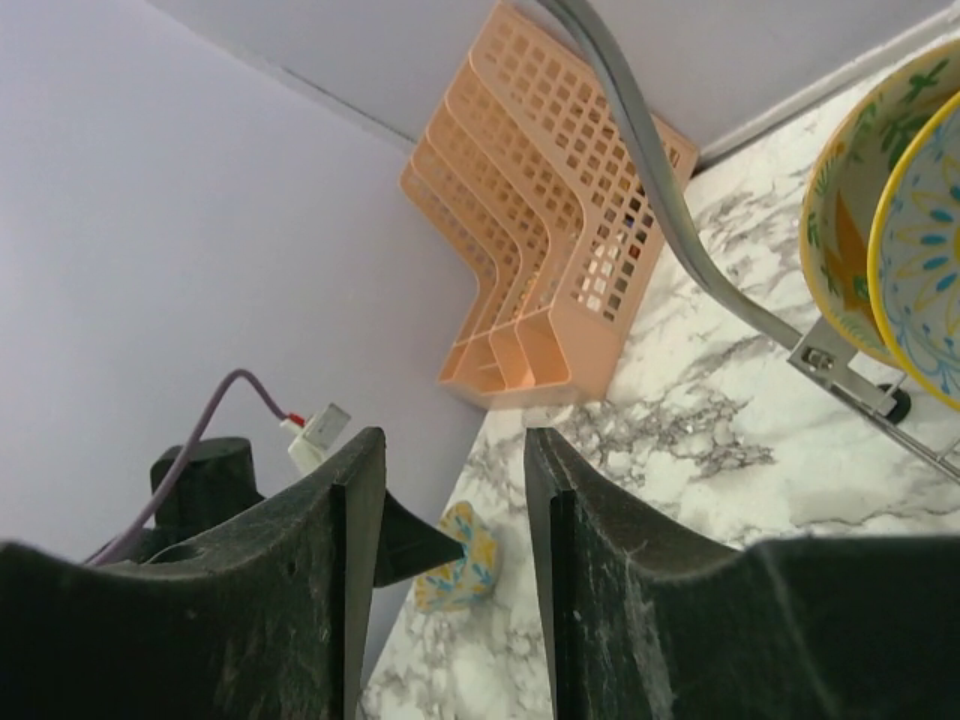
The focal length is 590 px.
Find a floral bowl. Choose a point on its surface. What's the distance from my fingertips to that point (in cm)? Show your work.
Where the fingertips would meet: pixel (455, 435), depth: about 14.9 cm
Floral bowl: pixel (465, 581), depth: about 57.2 cm
Forward = object depth - fingertip depth = 57.2 - 14.9 = 42.3 cm
Right of the fingertips: about -1.0 cm
Down from the fingertips: about 19.4 cm
Total distance = sqrt(forward^2 + right^2 + down^2) = sqrt(42.3^2 + (-1.0)^2 + 19.4^2) = 46.5 cm
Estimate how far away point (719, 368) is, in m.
0.452
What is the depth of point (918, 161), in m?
0.189
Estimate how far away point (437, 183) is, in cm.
79.4
